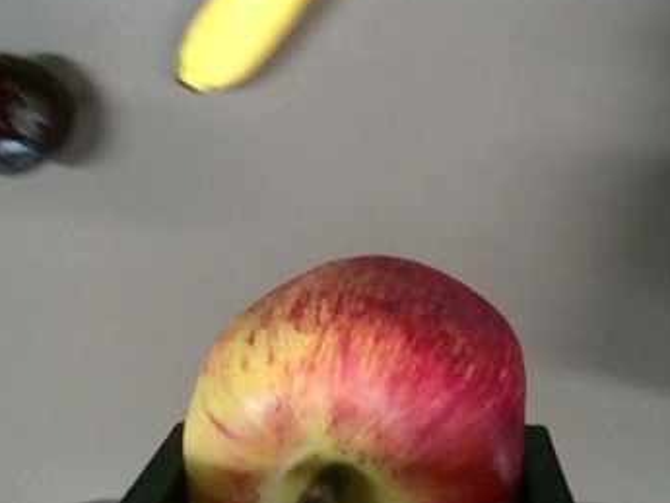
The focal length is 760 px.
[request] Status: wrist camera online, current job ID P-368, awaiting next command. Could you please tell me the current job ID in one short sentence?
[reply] The current job ID is P-368.
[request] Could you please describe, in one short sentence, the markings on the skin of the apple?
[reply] The apple's skin has red streaks and speckles over a yellow background.
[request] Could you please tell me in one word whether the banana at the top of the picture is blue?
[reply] Yellow.
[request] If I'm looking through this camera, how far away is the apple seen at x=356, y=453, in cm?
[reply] About 12.5 centimeters
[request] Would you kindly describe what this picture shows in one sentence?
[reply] A red and yellow apple sits between dark gripper fingers above a plain grey surface, with part of a banana and a dark, round, shiny object near the edges of the view.
